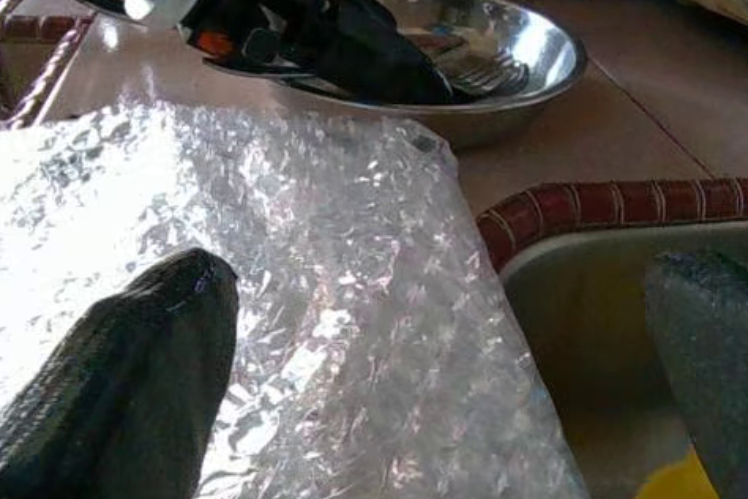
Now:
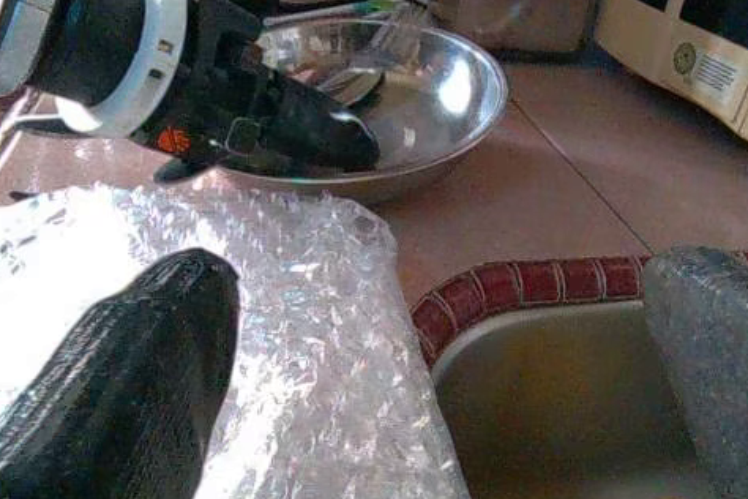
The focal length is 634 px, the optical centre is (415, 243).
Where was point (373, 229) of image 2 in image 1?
[433, 149]
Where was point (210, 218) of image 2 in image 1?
[271, 135]
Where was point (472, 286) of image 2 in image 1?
[530, 206]
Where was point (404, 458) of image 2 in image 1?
[480, 353]
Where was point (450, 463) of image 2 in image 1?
[525, 359]
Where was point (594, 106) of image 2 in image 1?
[646, 36]
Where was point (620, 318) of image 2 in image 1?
[680, 242]
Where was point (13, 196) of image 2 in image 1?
[71, 120]
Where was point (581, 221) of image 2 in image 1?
[638, 146]
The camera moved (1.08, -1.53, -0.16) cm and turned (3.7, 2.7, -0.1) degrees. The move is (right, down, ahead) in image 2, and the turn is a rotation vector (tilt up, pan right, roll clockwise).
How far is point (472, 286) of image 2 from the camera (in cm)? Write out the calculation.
Match in image 1: (530, 206)
Lens distortion: small
Without the rotation = (530, 206) rotated by (-3.7, -2.7, 0.1) degrees = (499, 247)
Disparity in y = 247 − 286 = -39 px
Pixels from centre = 247 − 243 = 4 px
Depth = (focal length × move down − pixels from centre × move ahead) / disparity = (634 × (-1.53) − 4 × (-0.16)) / (-39) = (-970.02 − (-0.64)) / (-39) = -969.38 / (-39) = 24.9 cm
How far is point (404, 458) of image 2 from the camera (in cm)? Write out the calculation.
Match in image 1: (480, 353)
Lens distortion: small
Without the rotation = (480, 353) rotated by (-3.7, -2.7, 0.1) degrees = (450, 395)
Disparity in y = 395 − 458 = -63 px
Pixels from centre = 395 − 243 = 152 px
Depth = (focal length × move down − pixels from centre × move ahead) / disparity = (634 × (-1.53) − 152 × (-0.16)) / (-63) = (-970.02 − (-24.32)) / (-63) = -945.7 / (-63) = 15.0 cm
